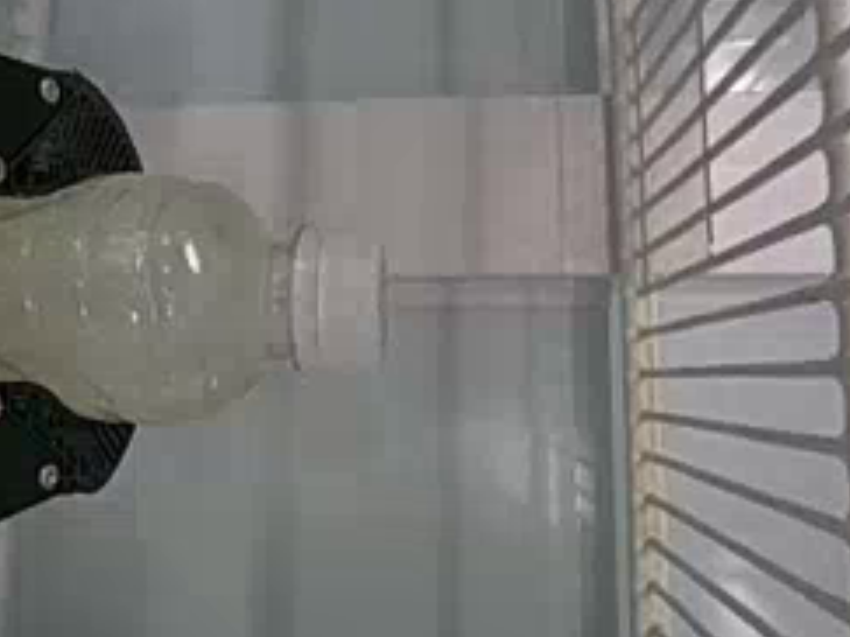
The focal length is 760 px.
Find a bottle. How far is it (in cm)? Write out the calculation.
Pixel: (117, 292)
Edge pixels: (69, 187), (69, 407)
Apparent size = 407 - 187 = 220 px
Actual size ≈ 4.4 cm
Depth = focal length * actual size / apparent size = 760 * 4.4 / 220 = 15.2 cm
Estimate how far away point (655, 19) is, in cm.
28.4
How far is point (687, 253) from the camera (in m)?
0.296
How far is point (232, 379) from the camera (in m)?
0.153
